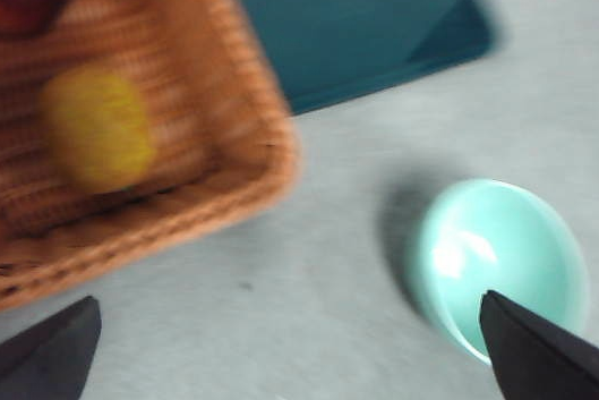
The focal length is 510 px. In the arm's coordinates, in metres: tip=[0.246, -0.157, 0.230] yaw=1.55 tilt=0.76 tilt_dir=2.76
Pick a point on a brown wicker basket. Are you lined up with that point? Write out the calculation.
Brown wicker basket: pixel (14, 237)
Spot straight below the gripper: (185, 346)
Error right in the image ≈ -0.098 m
Error up in the image ≈ 0.056 m
Image right, in the arm's axes = (cos(yaw), sin(yaw)) = (cos(1.55), sin(1.55)) = (0.021, 1.000)
Image up, in the arm's axes = (-sin(yaw), cos(yaw)) = (-1.000, 0.021)
Move = error right × image right + error up × image up = -0.098 × (0.021, 1.000) + 0.056 × (-1.000, 0.021) = (-0.058, -0.097) m
Goal = tip + move = (0.246, -0.157) + (-0.058, -0.097) = (0.188, -0.254) m
Length of the move = √((-0.058)² + (-0.097)²) = 0.113 m
Lined up (within 0.02 m)? 0.113 ≥ 0.02, so no
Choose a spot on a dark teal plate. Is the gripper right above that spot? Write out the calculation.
Dark teal plate: pixel (360, 5)
Spot straight below the gripper: (185, 346)
Error right in the image ≈ 0.122 m
Error up in the image ≈ 0.268 m
Image right, in the arm's axes = (cos(yaw), sin(yaw)) = (cos(1.55), sin(1.55)) = (0.021, 1.000)
Image up, in the arm's axes = (-sin(yaw), cos(yaw)) = (-1.000, 0.021)
Move = error right × image right + error up × image up = 0.122 × (0.021, 1.000) + 0.268 × (-1.000, 0.021) = (-0.265, 0.128) m
Goal = tip + move = (0.246, -0.157) + (-0.265, 0.128) = (-0.019, -0.029) m
Length of the move = √((-0.265)² + 0.128²) = 0.294 m
Lined up (within 0.02 m)? 0.294 ≥ 0.02, so no
